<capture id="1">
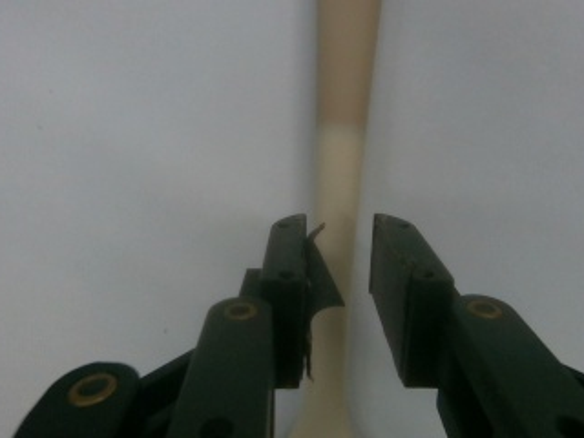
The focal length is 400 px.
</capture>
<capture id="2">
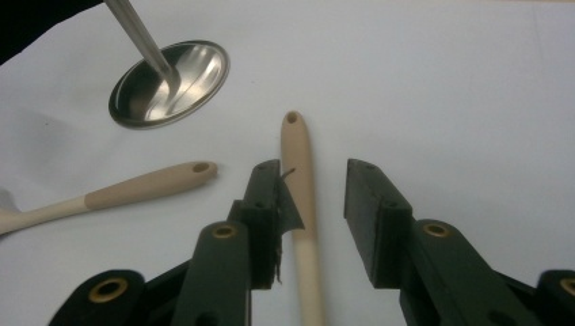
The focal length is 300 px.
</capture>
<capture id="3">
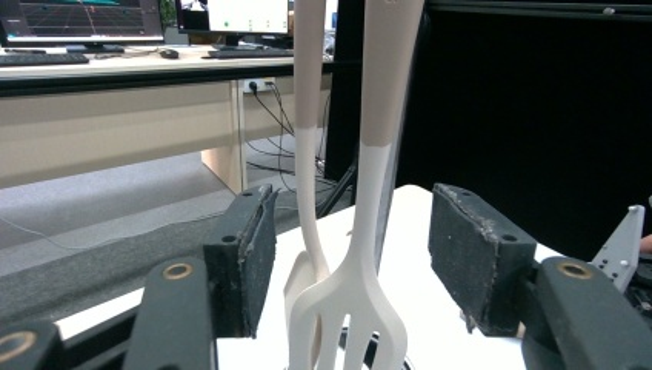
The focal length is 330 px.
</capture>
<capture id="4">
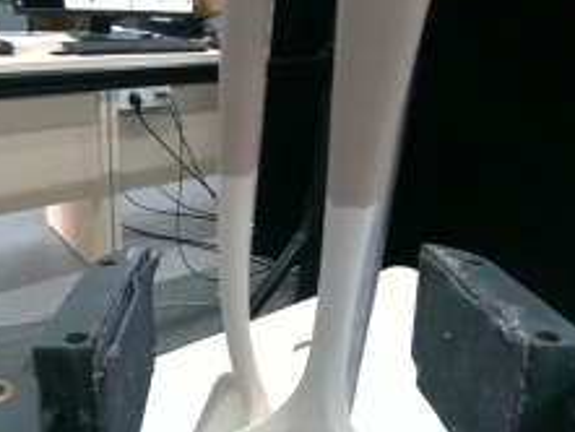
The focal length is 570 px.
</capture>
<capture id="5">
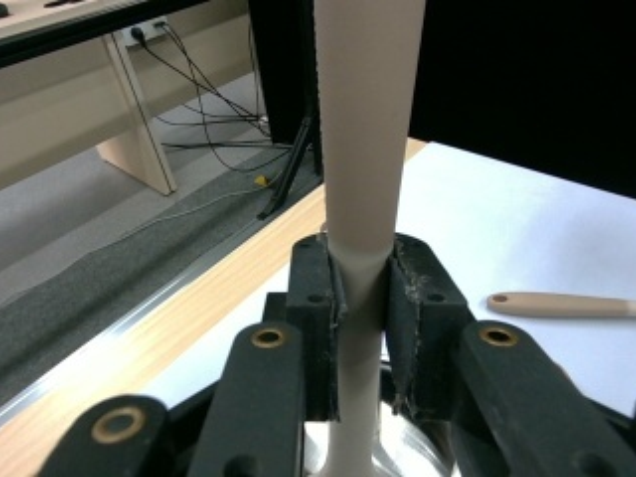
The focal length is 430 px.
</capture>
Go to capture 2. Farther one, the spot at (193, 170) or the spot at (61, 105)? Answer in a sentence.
It would be the spot at (61, 105).
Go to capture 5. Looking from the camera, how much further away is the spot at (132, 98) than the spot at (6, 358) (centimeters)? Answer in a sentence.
It's 27.2cm farther away.
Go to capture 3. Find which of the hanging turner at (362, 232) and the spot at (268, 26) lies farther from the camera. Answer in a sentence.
The spot at (268, 26) is further.
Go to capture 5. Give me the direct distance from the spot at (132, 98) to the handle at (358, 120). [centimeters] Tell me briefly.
About 167.6cm.
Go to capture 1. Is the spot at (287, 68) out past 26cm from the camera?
Nope.
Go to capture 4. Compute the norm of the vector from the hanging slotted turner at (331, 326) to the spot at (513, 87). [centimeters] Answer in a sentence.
The distance is about 125.8cm.
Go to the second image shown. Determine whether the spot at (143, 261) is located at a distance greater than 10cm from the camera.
Yep.
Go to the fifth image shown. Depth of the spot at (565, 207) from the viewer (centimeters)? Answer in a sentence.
It's roughly 52.1cm from the lens.
